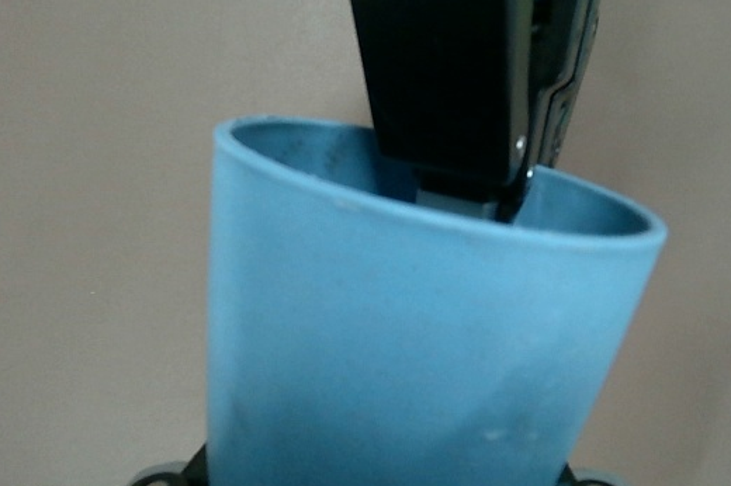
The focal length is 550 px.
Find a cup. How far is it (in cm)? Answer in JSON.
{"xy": [409, 356], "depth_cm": 8.1}
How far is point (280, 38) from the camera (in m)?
0.40
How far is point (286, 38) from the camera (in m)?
0.40
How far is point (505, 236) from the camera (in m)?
0.08
